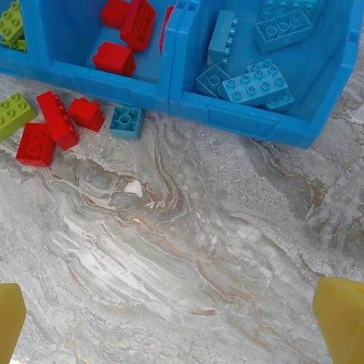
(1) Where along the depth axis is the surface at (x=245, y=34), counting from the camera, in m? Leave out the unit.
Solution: 0.396
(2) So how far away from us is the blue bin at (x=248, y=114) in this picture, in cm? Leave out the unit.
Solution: 29.9
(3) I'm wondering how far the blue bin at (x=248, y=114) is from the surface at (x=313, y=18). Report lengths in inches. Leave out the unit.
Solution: 7.8
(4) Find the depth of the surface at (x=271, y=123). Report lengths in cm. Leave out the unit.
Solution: 29.6
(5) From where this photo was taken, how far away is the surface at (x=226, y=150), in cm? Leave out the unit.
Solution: 34.7
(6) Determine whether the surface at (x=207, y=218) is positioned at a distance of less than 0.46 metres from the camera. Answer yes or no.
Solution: Yes
